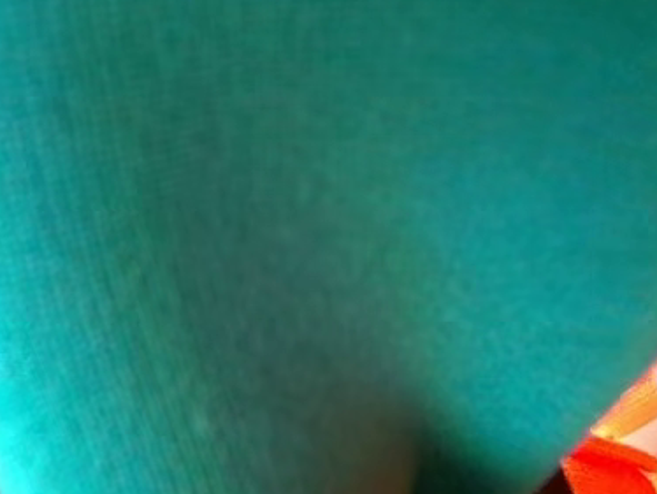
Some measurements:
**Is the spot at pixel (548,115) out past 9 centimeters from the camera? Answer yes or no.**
No

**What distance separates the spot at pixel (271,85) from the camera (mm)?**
Depth: 50 millimeters.

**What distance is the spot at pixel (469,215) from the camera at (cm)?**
About 5.8 centimeters.

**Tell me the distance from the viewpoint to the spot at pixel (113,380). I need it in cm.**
5.2 centimeters from the camera.

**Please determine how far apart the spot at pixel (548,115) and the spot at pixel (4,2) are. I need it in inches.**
Roughly 1.6 inches.

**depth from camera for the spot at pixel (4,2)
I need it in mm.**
Estimated at 44 millimeters.

